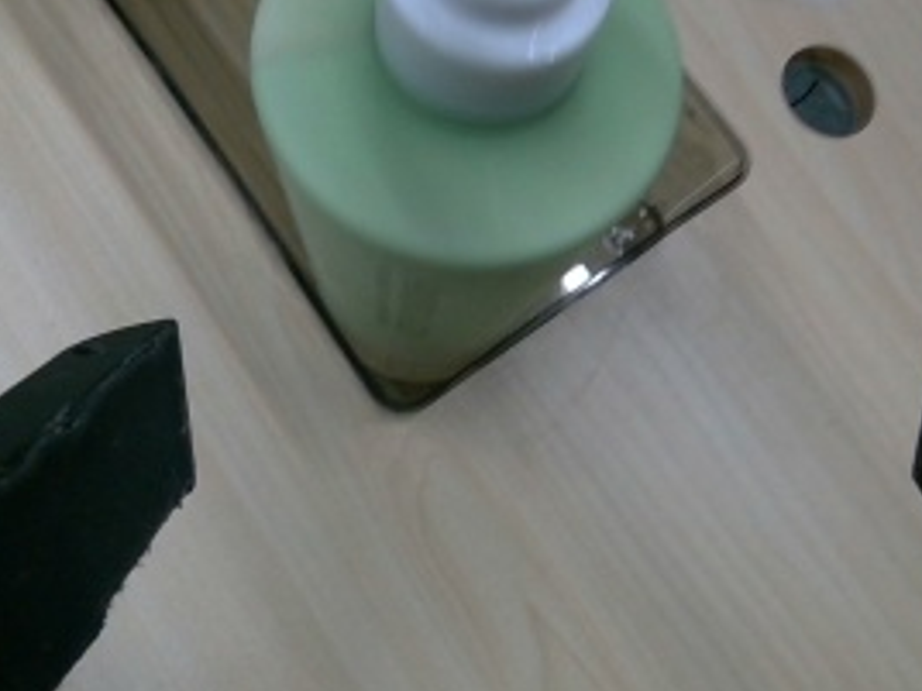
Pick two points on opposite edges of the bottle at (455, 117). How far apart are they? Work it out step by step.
True size ≈ 7.8 cm
Edges: (282, 175), (677, 44)
Size in the image = sqrt((677 - 282)^2 + (175 - 44)^2) = 416 px
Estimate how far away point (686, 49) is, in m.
0.358
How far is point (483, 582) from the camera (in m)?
0.294
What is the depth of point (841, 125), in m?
0.367
